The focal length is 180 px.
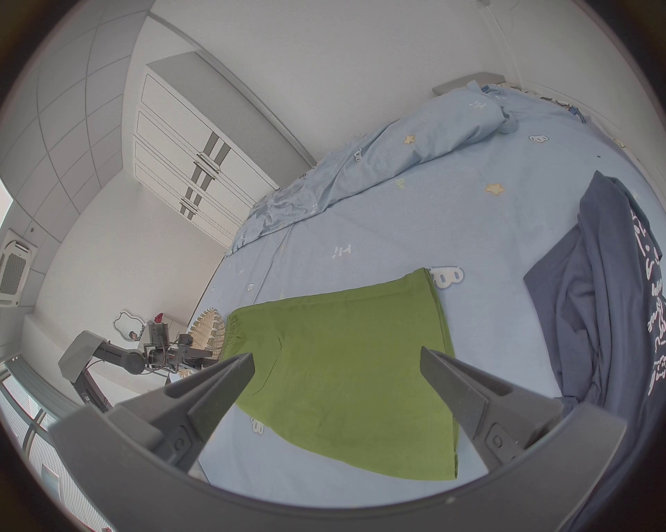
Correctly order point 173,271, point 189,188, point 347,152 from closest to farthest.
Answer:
point 347,152
point 189,188
point 173,271

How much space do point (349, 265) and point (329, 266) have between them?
0.184 ft

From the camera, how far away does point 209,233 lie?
211.9 centimetres

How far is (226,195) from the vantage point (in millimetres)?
1447

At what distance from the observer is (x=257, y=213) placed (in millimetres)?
916

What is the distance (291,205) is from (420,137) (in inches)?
20.53

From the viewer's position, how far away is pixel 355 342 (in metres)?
0.249

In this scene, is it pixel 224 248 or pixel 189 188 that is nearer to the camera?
pixel 189 188

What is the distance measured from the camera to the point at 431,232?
0.284 meters

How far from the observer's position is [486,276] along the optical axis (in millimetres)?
189

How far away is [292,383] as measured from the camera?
25.9cm

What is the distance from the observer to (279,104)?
110.8 centimetres

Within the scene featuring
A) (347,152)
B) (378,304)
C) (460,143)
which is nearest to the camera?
(378,304)

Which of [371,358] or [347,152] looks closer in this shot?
[371,358]

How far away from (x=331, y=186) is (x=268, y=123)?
1274 mm

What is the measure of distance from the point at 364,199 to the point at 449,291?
13.63 inches

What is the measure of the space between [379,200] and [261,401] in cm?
50.5

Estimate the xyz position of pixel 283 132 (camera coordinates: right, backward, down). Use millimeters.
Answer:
(-426, -1318, -1174)

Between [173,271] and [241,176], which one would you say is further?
[173,271]

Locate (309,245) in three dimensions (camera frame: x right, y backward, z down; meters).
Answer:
(-0.067, -0.518, -0.061)

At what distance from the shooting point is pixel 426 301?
22.3 centimetres

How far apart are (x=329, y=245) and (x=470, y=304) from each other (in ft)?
1.099

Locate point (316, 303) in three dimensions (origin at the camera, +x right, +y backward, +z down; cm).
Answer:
(-3.0, -34.1, 7.0)
